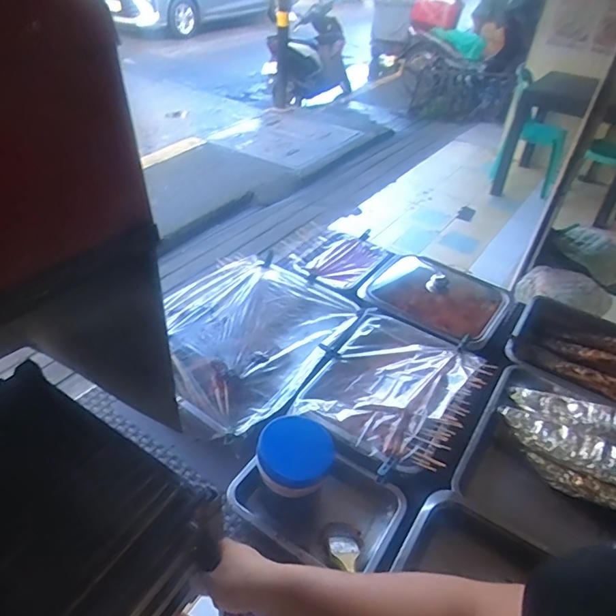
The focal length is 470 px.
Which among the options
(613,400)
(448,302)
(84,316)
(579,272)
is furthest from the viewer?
(579,272)

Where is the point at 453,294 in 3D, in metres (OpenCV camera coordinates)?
(0.387, -0.037, 1.257)

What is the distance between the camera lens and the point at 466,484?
93.6cm

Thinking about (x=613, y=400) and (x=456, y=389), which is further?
(x=613, y=400)

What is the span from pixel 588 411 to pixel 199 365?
76.4 centimetres

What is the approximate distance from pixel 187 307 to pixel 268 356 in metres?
0.23

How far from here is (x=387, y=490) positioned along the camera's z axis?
0.80 m

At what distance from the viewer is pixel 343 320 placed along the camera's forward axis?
1136 mm

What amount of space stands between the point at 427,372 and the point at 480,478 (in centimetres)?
22.7

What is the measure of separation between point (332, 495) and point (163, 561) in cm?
32.1

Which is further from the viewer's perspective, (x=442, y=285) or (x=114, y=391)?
(x=442, y=285)

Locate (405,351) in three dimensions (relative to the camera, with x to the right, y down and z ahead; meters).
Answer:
(0.215, 0.096, 1.047)

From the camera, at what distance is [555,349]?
1185 millimetres

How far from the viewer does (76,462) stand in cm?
63.0

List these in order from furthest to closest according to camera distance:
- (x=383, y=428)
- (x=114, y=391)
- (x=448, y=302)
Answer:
(x=448, y=302)
(x=383, y=428)
(x=114, y=391)

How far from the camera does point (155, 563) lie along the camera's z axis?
1.940ft

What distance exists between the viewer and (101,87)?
1.382 feet

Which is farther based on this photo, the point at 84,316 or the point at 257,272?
the point at 257,272

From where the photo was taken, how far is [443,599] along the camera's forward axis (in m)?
0.43

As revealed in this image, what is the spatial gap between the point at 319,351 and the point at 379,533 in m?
0.37

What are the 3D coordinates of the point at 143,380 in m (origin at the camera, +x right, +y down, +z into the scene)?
(-0.225, 0.099, 0.646)

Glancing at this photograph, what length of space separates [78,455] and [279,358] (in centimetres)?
46.5

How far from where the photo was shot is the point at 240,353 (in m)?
1.00
